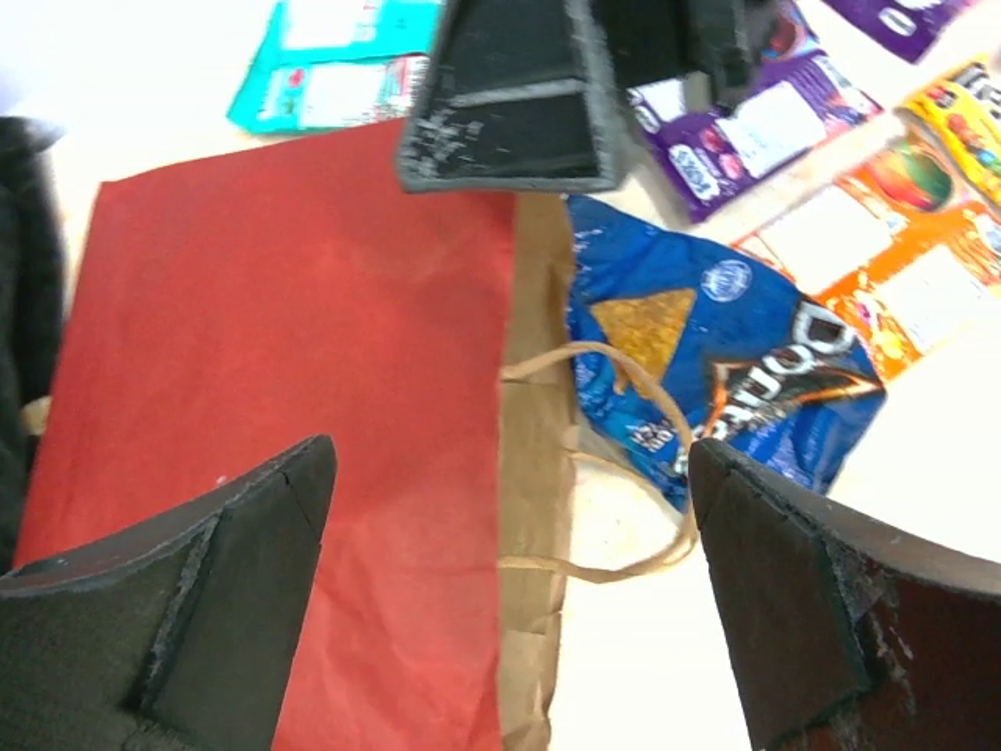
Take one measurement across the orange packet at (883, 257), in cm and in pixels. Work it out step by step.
Physical size ≈ 12.4 cm
Opposite edges: (831, 187), (944, 340)
Size in pixels = sqrt((944 - 831)^2 + (340 - 187)^2) = 190 px
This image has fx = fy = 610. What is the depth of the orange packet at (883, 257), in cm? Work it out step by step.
Depth = focal length * physical size / size in pixels = 610 * 12.4 / 190 = 39.8 cm
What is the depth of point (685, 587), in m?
0.386
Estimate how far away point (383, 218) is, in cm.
26.5
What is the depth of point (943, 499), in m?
0.384
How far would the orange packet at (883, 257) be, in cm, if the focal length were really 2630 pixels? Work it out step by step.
Depth = focal length * physical size / size in pixels = 2630 * 12.4 / 190 = 171.6 cm
